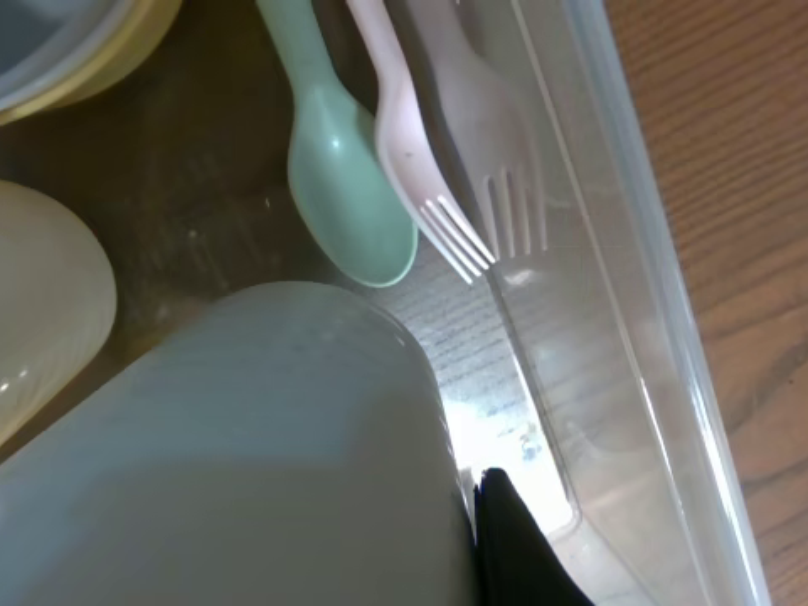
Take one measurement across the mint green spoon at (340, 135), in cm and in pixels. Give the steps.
Physical size ≈ 2.5 cm
Edge pixels: (289, 156), (372, 123)
Size in pixels = √((372 - 289)² + (156 - 123)²) = 89 px
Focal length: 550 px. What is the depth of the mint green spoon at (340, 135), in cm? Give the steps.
Depth = focal length × physical size / size in pixels = 550 × 2.5 / 89 = 15.4 cm
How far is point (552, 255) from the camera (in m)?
0.178
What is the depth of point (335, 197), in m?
0.151
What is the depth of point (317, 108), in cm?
14.4
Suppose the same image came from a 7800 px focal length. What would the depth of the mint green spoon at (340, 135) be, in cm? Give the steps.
Depth = focal length × physical size / size in pixels = 7800 × 2.5 / 89 = 219.1 cm
